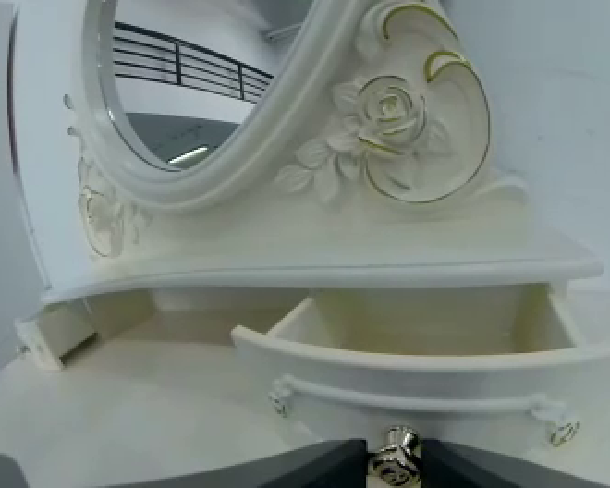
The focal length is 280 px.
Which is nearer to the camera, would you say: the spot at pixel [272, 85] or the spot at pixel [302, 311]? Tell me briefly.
The spot at pixel [302, 311] sits closer.

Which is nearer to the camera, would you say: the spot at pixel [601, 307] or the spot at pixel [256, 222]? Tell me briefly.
The spot at pixel [601, 307] sits closer.

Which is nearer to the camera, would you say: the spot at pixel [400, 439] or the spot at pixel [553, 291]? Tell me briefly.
The spot at pixel [400, 439] sits closer.

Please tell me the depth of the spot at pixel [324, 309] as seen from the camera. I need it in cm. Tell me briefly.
17.9cm or so.

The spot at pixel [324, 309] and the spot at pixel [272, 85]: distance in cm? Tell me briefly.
About 22.7cm.

